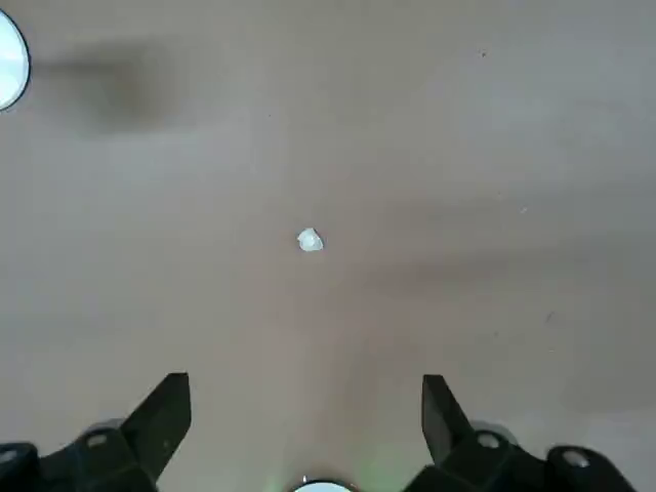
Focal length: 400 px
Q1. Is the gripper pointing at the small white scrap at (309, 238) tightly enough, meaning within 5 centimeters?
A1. yes

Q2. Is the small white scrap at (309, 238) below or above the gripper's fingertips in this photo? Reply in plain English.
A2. In the photo, the small white scrap at (309, 238) is above the gripper's fingertips.

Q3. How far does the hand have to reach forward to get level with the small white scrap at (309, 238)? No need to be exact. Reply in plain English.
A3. Around 42 centimeters forward.

